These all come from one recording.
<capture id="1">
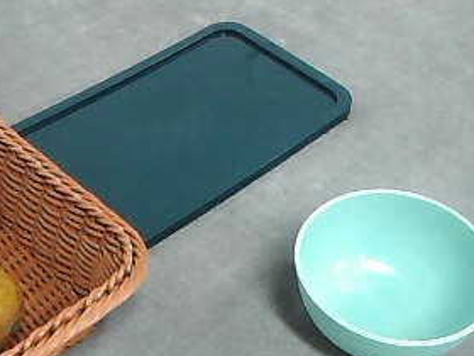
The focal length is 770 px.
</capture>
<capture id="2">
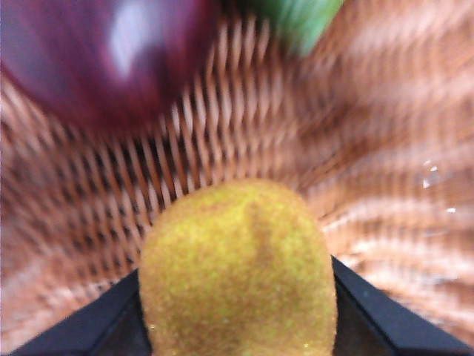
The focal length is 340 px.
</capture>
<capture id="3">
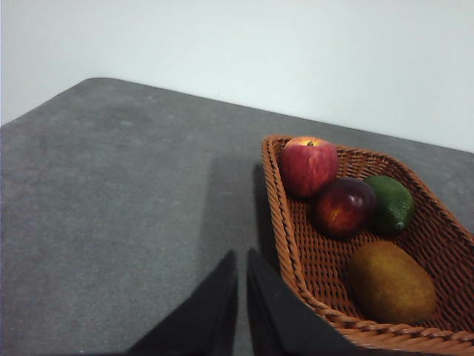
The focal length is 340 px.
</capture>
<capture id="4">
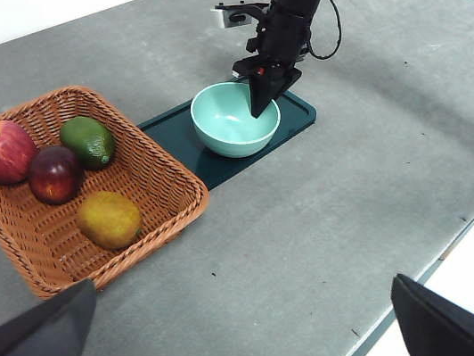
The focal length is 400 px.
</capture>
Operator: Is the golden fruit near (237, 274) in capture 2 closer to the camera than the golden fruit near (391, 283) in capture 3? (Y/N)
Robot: Y
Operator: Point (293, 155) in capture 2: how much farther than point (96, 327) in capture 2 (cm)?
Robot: 7.4 cm
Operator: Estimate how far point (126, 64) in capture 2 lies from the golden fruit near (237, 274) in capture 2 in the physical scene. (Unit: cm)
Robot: 6.2 cm
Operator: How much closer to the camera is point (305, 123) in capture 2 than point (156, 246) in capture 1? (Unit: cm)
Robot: 37.8 cm
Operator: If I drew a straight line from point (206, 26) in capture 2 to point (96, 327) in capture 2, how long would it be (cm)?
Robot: 8.9 cm
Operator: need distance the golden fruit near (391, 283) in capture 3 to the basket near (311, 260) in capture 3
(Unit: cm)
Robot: 7.9 cm
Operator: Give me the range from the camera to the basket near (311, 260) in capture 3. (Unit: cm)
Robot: 31.7 cm
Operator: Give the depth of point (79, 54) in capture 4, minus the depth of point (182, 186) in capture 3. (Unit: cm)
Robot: 34.6 cm
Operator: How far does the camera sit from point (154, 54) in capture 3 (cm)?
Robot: 67.2 cm
